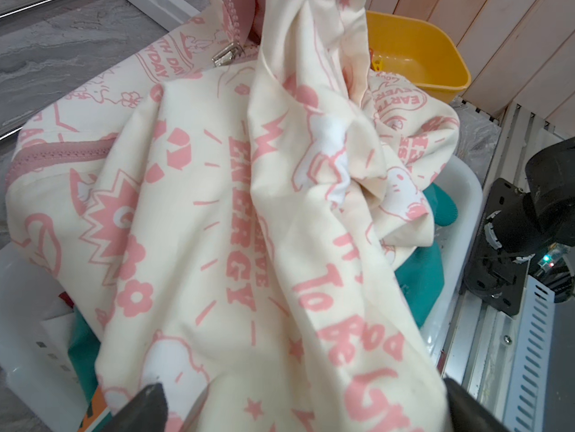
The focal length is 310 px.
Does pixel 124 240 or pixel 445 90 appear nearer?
pixel 124 240

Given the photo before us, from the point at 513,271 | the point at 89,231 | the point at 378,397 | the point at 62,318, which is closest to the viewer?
the point at 378,397

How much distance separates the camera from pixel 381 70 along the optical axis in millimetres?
531

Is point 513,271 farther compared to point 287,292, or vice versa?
point 513,271

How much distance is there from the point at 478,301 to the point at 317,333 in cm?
36.3

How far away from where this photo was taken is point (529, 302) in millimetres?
368

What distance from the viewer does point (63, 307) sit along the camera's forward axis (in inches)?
8.56

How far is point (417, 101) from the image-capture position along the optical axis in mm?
247

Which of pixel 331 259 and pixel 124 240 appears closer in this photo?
pixel 331 259

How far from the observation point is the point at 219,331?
0.338 ft

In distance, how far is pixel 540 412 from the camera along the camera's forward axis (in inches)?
12.17

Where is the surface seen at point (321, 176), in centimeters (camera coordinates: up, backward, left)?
(1.2, -9.9, -1.1)

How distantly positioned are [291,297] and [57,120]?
172 mm

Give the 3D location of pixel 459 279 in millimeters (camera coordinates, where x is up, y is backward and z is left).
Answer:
(-74, -371, -214)

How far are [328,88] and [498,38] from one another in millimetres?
610

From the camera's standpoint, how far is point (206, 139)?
0.133m

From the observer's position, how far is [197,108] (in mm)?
140

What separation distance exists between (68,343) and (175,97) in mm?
155

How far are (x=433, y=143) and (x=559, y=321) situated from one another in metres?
0.335

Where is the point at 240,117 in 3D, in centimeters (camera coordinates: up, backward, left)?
(4.2, -14.3, 2.1)

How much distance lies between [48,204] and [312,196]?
0.130 meters

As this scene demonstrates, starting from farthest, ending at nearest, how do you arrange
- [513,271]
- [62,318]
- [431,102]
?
[513,271] > [431,102] > [62,318]

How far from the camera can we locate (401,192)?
151 mm
